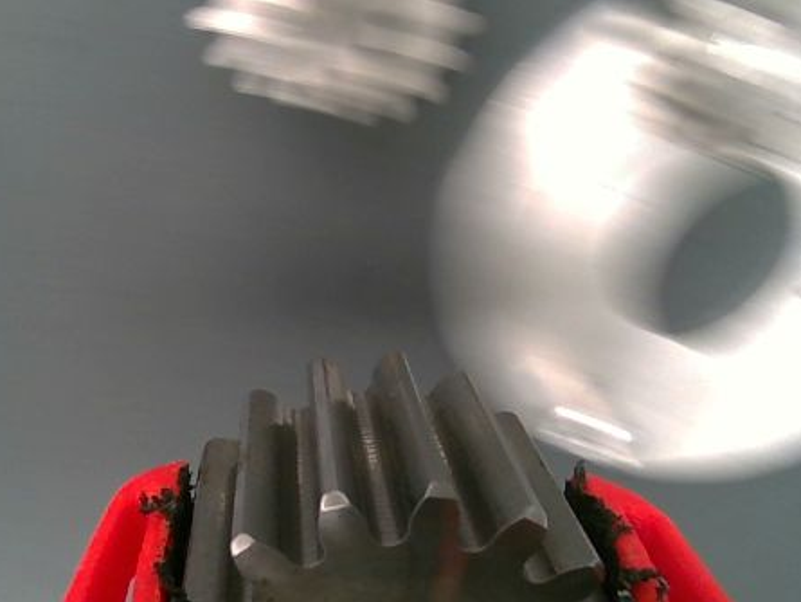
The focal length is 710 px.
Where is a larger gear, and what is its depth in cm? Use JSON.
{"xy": [393, 577], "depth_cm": 7.2}
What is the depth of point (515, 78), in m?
0.17
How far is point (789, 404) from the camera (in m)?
0.21
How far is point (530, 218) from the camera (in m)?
0.18
